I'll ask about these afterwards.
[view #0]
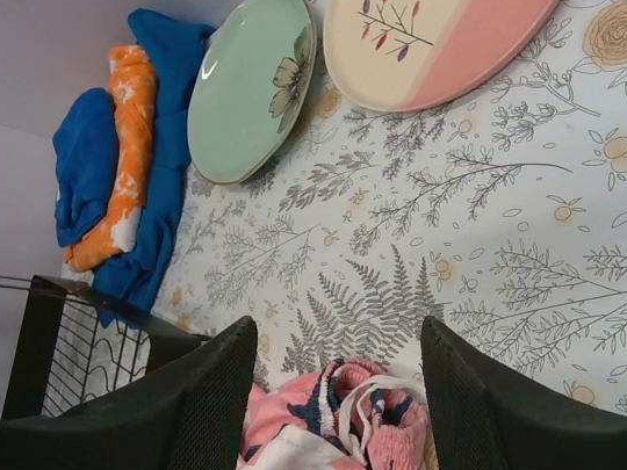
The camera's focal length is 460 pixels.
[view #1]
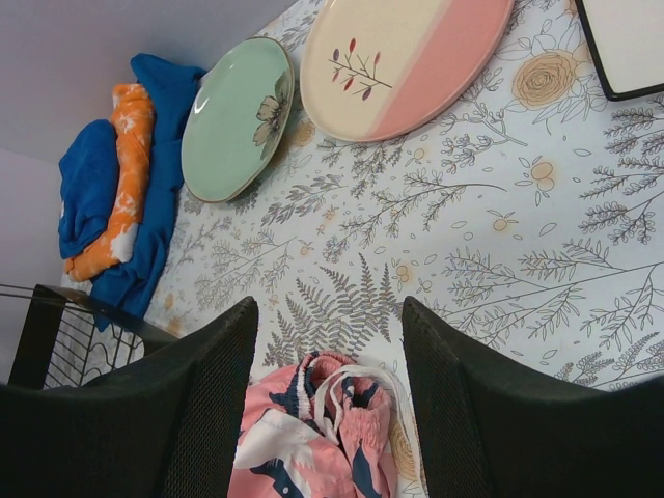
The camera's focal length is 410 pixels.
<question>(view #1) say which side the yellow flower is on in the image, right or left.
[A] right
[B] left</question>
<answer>A</answer>
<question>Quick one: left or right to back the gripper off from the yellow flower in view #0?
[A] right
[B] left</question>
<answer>B</answer>
